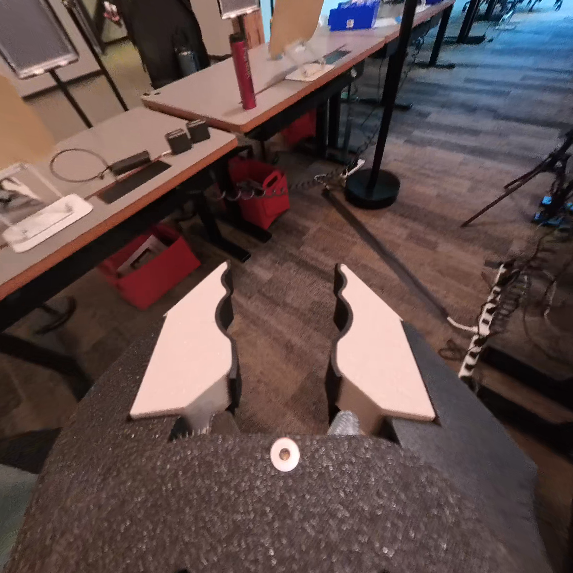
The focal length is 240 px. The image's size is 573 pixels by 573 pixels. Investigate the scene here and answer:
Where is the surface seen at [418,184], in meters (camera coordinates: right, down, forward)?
(0.964, -0.743, 1.758)

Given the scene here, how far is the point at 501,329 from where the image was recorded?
108.9 cm

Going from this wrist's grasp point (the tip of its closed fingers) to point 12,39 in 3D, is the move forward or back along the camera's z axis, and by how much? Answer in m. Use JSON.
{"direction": "forward", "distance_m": 0.719}

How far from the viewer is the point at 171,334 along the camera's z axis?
0.273ft

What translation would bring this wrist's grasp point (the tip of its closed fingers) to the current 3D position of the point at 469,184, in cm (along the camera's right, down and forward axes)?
(129.5, -70.3, 154.5)

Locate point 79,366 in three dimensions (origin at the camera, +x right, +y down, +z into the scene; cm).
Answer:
(-105.2, 40.5, 122.4)

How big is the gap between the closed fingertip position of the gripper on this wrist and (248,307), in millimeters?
1185

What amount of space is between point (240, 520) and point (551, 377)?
55.61 inches

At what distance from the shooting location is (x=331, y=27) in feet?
5.239

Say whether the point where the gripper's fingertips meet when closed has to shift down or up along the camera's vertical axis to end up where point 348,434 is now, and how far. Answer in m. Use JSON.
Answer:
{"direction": "down", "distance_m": 0.048}

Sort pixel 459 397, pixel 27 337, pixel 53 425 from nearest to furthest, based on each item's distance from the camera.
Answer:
pixel 459 397 < pixel 53 425 < pixel 27 337

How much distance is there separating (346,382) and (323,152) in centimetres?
232.1

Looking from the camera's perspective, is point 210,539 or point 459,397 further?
point 459,397

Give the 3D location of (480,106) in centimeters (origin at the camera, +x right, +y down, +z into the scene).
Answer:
(189.7, -176.3, 234.9)

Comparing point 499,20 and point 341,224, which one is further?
point 499,20

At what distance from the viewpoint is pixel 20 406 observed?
113.6 centimetres

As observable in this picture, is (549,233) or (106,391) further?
(549,233)

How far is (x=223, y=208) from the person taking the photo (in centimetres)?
182.0

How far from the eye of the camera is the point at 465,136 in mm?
2063

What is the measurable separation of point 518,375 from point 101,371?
1.872 m

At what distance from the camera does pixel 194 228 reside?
1.739 meters

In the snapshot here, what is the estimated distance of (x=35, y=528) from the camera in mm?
43

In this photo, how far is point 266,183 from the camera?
4.702ft

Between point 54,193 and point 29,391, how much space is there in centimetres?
100.8

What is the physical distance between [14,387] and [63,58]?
1.515 m

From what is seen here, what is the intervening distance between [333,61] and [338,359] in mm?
1683

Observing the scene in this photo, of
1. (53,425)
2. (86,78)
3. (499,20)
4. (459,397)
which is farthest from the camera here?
(86,78)
